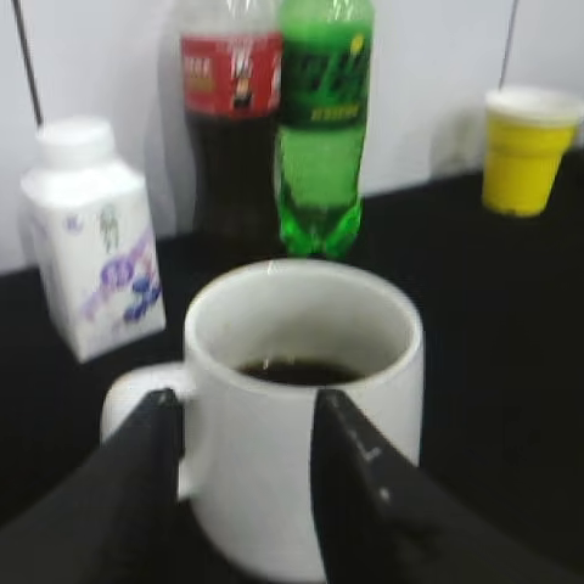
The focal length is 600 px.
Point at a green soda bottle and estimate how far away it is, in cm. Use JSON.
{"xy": [327, 33], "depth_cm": 34.2}
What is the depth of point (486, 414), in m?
0.278
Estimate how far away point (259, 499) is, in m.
0.194
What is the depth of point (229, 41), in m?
0.331
